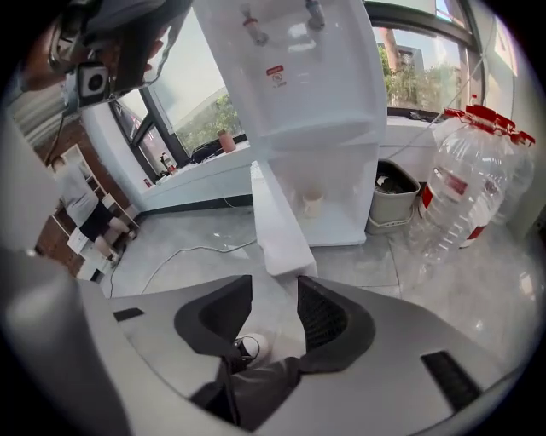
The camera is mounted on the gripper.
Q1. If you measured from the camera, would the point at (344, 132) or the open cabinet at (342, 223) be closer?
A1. The point at (344, 132).

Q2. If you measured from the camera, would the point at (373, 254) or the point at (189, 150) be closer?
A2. The point at (373, 254).

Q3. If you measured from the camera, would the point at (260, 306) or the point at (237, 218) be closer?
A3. The point at (260, 306).

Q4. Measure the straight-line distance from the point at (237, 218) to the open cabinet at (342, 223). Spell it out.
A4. Sixty centimetres.

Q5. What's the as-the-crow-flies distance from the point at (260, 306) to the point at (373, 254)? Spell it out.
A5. Forty-six centimetres.

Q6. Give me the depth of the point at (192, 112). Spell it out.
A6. Eighty centimetres.

